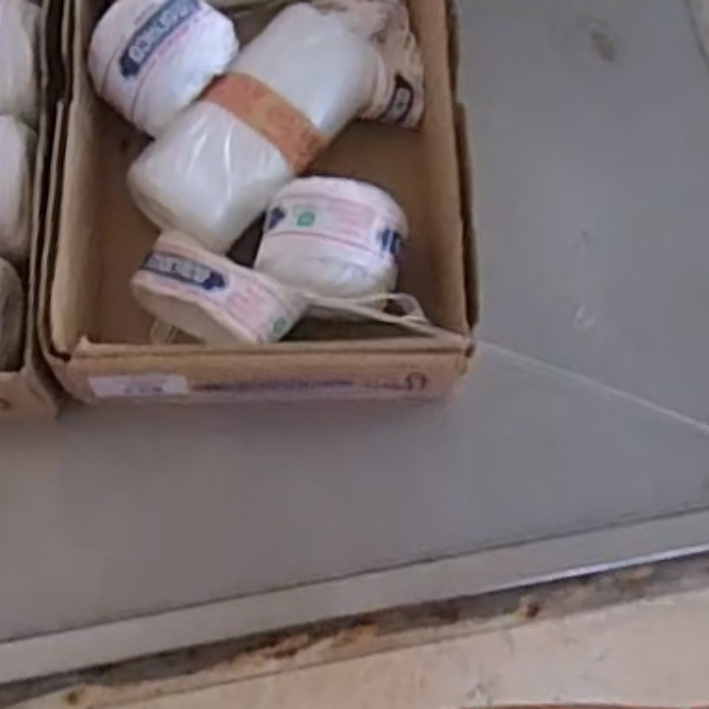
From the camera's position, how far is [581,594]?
0.569m

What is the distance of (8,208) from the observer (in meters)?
0.524

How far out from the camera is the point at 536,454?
574 millimetres

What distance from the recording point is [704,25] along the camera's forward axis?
2.140 ft

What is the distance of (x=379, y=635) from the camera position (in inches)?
21.93

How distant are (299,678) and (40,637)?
0.128 meters

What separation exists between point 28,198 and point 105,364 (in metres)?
0.099

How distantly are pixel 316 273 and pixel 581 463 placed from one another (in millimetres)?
173

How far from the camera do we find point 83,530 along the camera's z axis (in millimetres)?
545

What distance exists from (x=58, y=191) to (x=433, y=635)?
288 millimetres

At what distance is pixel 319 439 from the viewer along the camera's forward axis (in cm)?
56.3

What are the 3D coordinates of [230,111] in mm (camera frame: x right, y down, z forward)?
(-63, -124, 550)

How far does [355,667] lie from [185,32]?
330 millimetres

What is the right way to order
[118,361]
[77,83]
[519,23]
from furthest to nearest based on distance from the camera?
[519,23], [77,83], [118,361]

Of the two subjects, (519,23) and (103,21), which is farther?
(519,23)

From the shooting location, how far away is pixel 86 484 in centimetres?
54.7

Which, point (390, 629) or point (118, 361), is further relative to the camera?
point (390, 629)

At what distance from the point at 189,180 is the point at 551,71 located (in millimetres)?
235

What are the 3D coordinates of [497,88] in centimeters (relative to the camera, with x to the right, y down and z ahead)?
(8.3, -15.5, 63.5)

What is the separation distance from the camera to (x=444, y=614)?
561 mm

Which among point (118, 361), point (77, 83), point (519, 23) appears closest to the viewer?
point (118, 361)

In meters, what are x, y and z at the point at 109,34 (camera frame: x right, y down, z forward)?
(-0.126, -0.165, 0.549)
